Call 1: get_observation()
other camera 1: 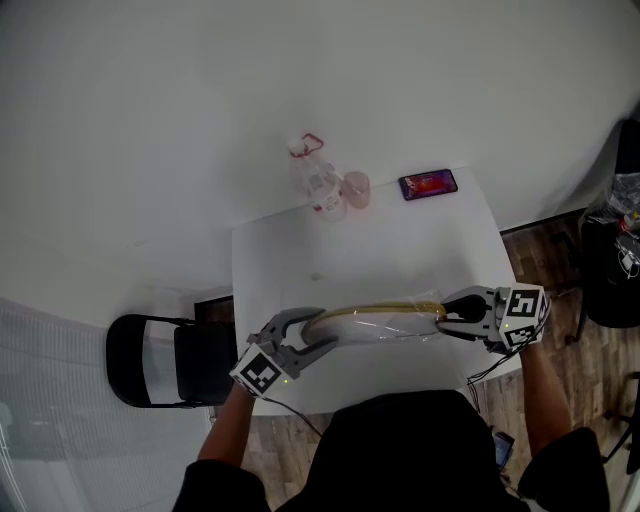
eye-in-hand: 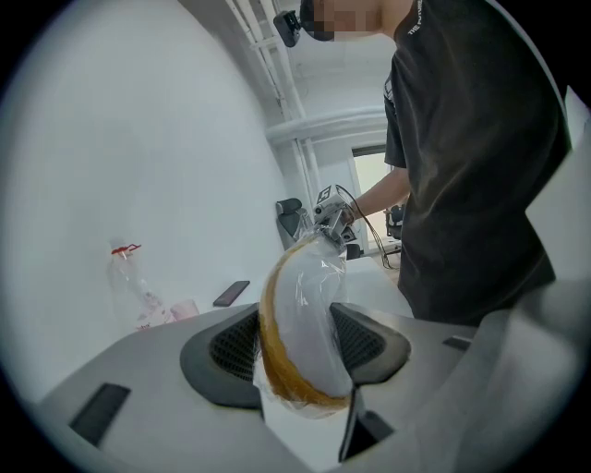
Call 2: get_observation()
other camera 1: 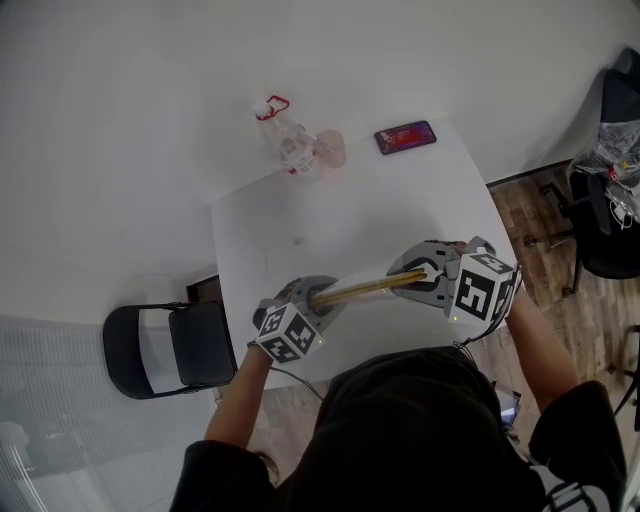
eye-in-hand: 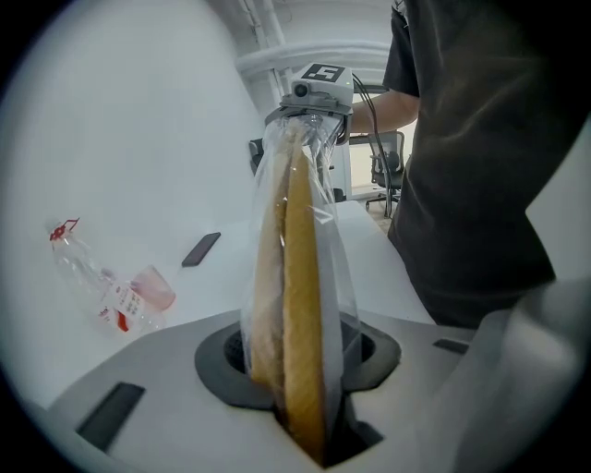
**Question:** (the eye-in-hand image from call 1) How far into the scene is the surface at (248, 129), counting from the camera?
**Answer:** The depth is 104.5 centimetres.

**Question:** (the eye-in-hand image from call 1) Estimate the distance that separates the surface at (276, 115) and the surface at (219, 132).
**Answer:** Best guess: 173.6 centimetres.

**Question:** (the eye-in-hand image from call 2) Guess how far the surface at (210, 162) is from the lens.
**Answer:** The depth is 57.0 centimetres.

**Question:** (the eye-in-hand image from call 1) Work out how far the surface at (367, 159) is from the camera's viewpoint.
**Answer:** It's roughly 208.4 centimetres from the lens.

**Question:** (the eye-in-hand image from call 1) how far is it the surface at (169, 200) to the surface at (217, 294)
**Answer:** Roughly 37.1 centimetres in a straight line.

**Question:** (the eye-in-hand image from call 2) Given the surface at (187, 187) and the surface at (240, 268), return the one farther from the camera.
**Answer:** I think the surface at (187, 187).

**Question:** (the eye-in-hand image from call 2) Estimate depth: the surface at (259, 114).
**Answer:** Approximately 149.9 centimetres.

